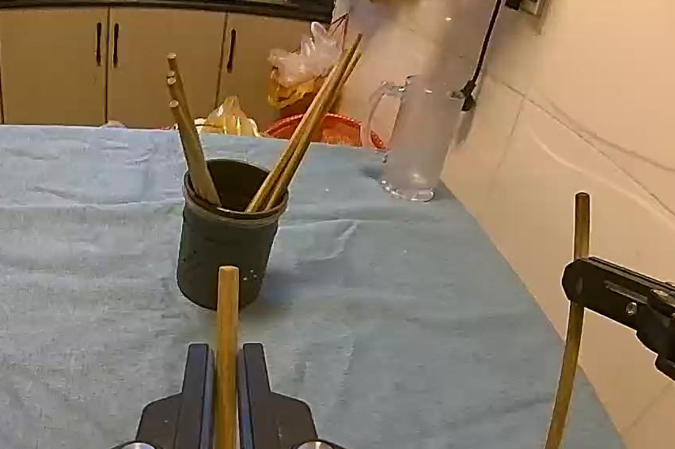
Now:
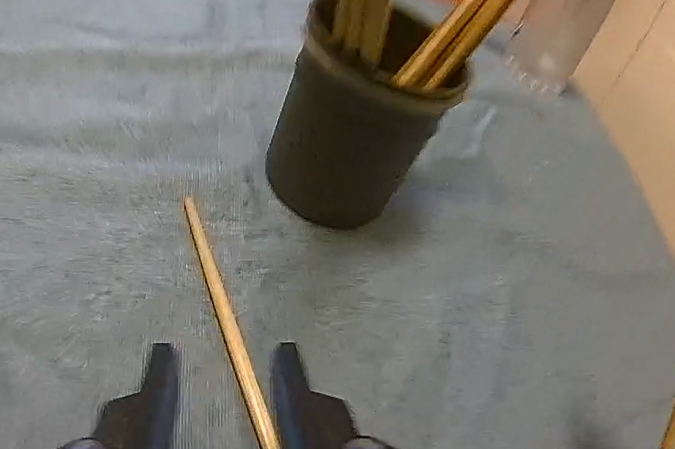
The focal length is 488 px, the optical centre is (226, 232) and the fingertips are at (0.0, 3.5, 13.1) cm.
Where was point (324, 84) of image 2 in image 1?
[197, 222]
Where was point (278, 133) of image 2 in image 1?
[180, 255]
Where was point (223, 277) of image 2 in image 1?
[148, 340]
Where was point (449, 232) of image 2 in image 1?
[309, 309]
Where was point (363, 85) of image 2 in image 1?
[218, 218]
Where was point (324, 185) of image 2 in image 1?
[206, 283]
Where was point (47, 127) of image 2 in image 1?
[36, 258]
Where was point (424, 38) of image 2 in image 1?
[263, 180]
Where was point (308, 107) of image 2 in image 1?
[190, 236]
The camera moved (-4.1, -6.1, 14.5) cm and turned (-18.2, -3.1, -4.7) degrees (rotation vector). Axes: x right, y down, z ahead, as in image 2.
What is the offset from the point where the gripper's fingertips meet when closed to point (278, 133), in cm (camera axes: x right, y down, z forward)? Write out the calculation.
Same point in image 1: (180, 255)
Lens distortion: small
Corrected for the turn = (180, 255) rotated by (18.2, 3.1, 4.7) degrees = (210, 94)
Disparity in x = 210 - 278 = -68 px
Pixels from centre = 210 - 226 = -16 px
Depth = (focal length * move right - pixels from centre * move ahead) / disparity = (488 * (-4.1) - (-16) * 14.5) / (-68) = (-2000.8 - (-232)) / (-68) = -1768.8 / (-68) = 26.0 cm
Right of the camera = (x - centre x) * depth / focal length = (278 - 226) * 26.0 / 488 = 2.8 cm
Down from the camera = (y - centre y) * depth / focal length = (133 - 232) * 26.0 / 488 = -5.3 cm
From the fingertips = (right, down, depth) - fingertips = (2.8, -5.3, 26.0) - (0.0, 3.5, 13.1) = (2.8, -8.8, 12.9) cm
Between the fingers? no
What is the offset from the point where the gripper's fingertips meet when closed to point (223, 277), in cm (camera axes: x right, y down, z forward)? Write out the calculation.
Same point in image 1: (148, 340)
Lens distortion: small
Corrected for the turn = (148, 340) rotated by (18.2, 3.1, 4.7) degrees = (174, 178)
Disparity in y = 178 - 277 = -99 px
Pixels from centre = 178 - 232 = -54 px
Depth = (focal length * move down - pixels from centre * move ahead) / disparity = (488 * (-6.1) - (-54) * 14.5) / (-99) = (-2976.8 - (-783)) / (-99) = -2193.8 / (-99) = 22.2 cm
Right of the camera = (x - centre x) * depth / focal length = (223 - 226) * 22.2 / 488 = -0.1 cm
Down from the camera = (y - centre y) * depth / focal length = (277 - 232) * 22.2 / 488 = 2.0 cm
From the fingertips = (right, down, depth) - fingertips = (-0.1, 2.0, 22.2) - (0.0, 3.5, 13.1) = (-0.1, -1.5, 9.1) cm
Between the fingers? no
